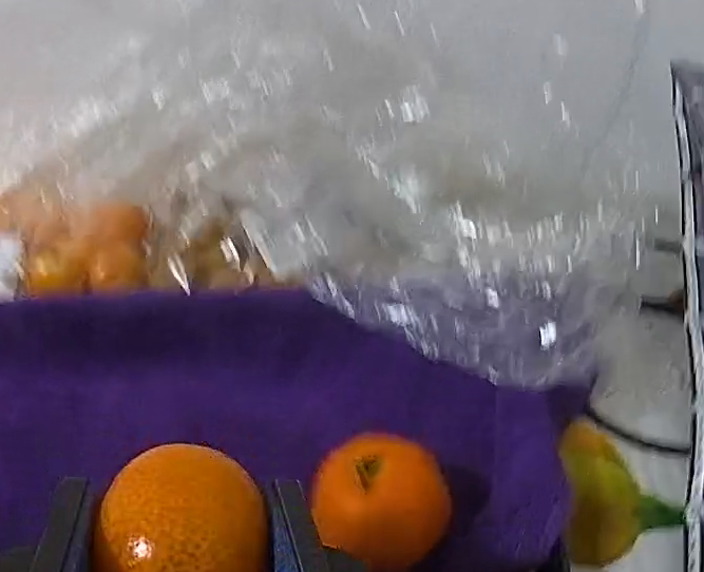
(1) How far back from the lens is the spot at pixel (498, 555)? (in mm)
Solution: 171 mm.
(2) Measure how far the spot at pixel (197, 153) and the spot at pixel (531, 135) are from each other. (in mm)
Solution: 178 mm.
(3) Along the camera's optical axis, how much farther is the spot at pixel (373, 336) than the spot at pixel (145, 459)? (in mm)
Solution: 140 mm.
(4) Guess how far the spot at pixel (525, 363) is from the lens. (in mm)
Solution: 217 mm.
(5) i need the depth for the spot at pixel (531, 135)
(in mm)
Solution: 249 mm.
